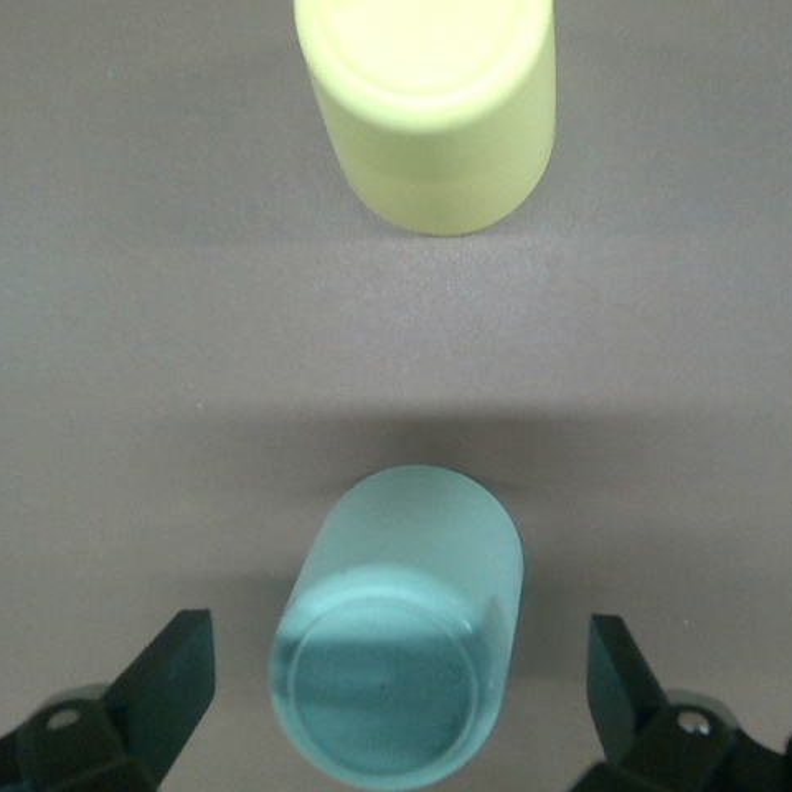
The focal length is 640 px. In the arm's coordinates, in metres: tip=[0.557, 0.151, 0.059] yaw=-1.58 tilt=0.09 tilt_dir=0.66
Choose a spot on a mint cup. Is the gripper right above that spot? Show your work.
Mint cup: pixel (395, 645)
Where the gripper would land: (407, 630)
Gap right in the picture ≈ 0.000 m
Gap up in the picture ≈ 0.005 m, after correcting for the viewing angle (in raw pixels, the point is below the landing spot)
Picture right, in the arm's axes = (cos(yaw), sin(yaw)) = (cos(-1.58), sin(-1.58)) = (-0.009, -1.000)
Picture up, in the arm's axes = (-sin(yaw), cos(yaw)) = (1.000, -0.009)
Move = gap right × picture right + gap up × picture up = 0.000 × (-0.009, -1.000) + 0.005 × (1.000, -0.009) = (0.005, 0.000) m
Goal = tip + move = (0.557, 0.151) + (0.005, 0.000) = (0.562, 0.151) m
Distance to move = √(0.005² + 0.000²) = 0.005 m
Lined up (within 0.02 m)? 0.005 < 0.02, so yes
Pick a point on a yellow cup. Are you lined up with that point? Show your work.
Yellow cup: pixel (428, 101)
Where the gripper would land: (407, 630)
Gap right in the picture ≈ 0.009 m
Gap up in the picture ≈ 0.126 m
Picture right, in the arm's axes = (cos(yaw), sin(yaw)) = (cos(-1.58), sin(-1.58)) = (-0.009, -1.000)
Picture up, in the arm's axes = (-sin(yaw), cos(yaw)) = (1.000, -0.009)
Move = gap right × picture right + gap up × picture up = 0.009 × (-0.009, -1.000) + 0.126 × (1.000, -0.009) = (0.126, -0.010) m
Goal = tip + move = (0.557, 0.151) + (0.126, -0.010) = (0.683, 0.141) m
Distance to move = √(0.126² + (-0.010)²) = 0.126 m
Lined up (within 0.02 m)? 0.126 ≥ 0.02, so no
